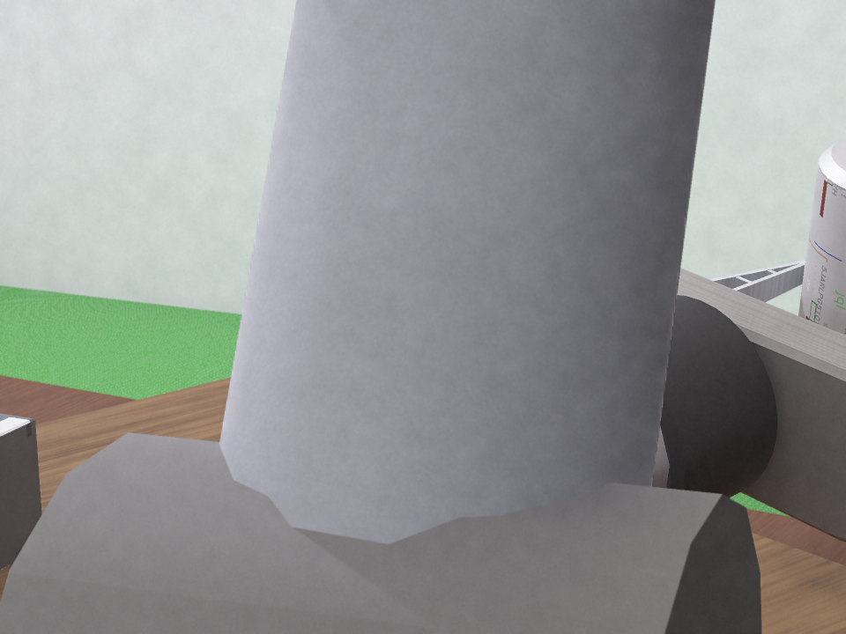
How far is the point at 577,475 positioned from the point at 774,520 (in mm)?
630

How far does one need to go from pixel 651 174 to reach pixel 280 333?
0.06 meters

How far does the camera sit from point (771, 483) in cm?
71.0

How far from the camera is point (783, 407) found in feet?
2.29

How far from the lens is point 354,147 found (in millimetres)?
300

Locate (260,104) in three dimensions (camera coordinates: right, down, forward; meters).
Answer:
(-0.310, -0.406, 4.057)

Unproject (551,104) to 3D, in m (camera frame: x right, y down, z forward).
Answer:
(0.018, -0.030, 0.298)

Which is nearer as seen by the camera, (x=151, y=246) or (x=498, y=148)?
(x=498, y=148)

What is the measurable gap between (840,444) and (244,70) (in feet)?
11.29

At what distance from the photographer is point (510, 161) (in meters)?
0.30

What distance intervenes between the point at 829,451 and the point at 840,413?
15 mm

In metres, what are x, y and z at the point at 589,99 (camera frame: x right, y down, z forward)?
(0.024, -0.031, 0.300)

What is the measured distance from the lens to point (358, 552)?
0.28 m

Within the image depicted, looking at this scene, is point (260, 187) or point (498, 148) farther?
point (260, 187)

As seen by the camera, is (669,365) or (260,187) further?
(260,187)

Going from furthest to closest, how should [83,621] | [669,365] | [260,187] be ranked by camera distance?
1. [260,187]
2. [669,365]
3. [83,621]

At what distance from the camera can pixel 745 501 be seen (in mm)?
3130

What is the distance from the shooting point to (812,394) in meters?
0.69

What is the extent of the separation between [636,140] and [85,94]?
13.177ft

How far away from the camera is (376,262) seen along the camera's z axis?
0.29 metres

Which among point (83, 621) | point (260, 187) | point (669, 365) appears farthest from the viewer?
point (260, 187)

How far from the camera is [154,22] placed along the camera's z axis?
4120mm
